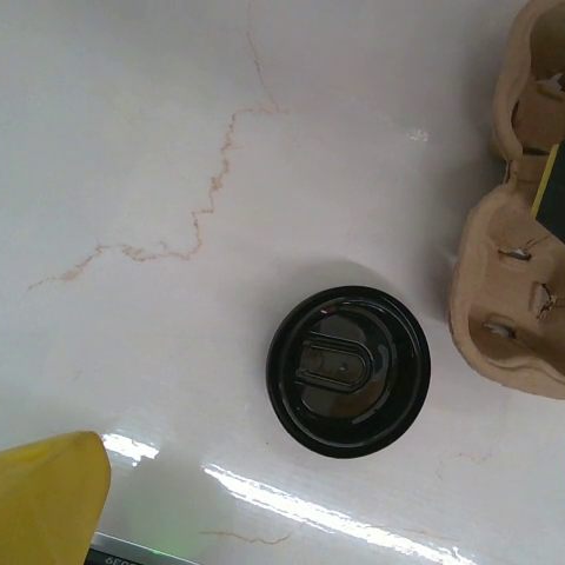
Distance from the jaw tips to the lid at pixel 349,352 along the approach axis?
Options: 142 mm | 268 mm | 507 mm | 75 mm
142 mm

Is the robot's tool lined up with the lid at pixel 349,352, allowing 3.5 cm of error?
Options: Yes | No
No

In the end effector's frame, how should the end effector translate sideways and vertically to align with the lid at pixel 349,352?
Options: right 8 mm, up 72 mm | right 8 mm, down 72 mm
right 8 mm, down 72 mm

